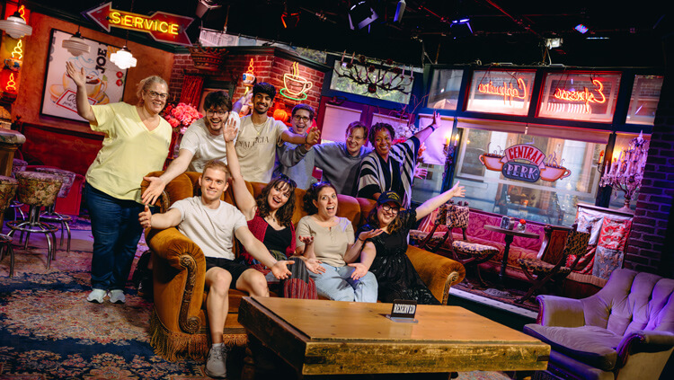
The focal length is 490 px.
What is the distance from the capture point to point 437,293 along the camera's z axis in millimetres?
3795

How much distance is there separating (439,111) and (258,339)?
29.3 ft

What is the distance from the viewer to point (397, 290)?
3.68 m

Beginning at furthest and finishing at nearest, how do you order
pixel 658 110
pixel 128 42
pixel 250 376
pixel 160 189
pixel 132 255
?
pixel 128 42 → pixel 658 110 → pixel 132 255 → pixel 160 189 → pixel 250 376

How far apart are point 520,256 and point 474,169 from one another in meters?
2.71

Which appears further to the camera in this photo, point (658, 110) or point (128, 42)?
point (128, 42)

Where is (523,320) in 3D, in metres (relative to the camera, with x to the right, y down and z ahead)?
(2.05, 1.44, 5.39)

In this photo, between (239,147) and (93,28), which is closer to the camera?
(239,147)

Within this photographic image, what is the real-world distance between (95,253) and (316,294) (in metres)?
1.76

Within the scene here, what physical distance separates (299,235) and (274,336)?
4.21 feet

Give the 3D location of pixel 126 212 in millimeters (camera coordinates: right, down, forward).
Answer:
(-1607, 171, 3736)

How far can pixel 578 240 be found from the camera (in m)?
6.57

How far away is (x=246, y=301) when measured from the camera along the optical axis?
8.56 feet

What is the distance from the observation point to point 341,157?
4.60 m

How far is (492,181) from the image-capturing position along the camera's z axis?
10.1 metres

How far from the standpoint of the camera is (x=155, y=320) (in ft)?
10.4

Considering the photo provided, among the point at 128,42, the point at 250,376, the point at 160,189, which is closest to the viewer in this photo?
the point at 250,376

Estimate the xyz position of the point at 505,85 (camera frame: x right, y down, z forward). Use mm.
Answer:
(3419, -2115, 9938)

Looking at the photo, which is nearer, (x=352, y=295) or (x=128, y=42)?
(x=352, y=295)

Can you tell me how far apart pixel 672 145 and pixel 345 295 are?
382cm

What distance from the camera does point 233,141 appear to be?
3.63 m

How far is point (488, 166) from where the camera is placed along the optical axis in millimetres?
10039

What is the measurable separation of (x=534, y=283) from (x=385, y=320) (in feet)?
15.8
